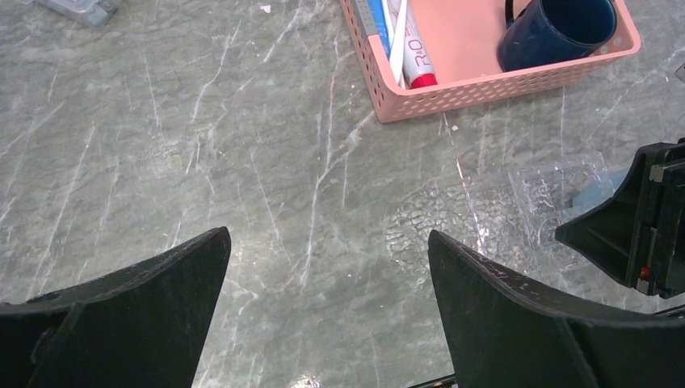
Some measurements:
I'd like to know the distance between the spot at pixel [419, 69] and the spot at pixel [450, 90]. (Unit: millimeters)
about 63 mm
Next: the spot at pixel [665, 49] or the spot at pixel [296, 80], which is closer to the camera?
the spot at pixel [296, 80]
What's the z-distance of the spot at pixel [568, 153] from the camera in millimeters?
about 423 mm
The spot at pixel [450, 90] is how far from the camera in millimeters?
about 330 mm
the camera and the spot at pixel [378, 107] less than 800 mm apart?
yes
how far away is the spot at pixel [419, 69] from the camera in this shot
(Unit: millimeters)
about 378 mm
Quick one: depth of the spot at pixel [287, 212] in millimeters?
about 357 mm
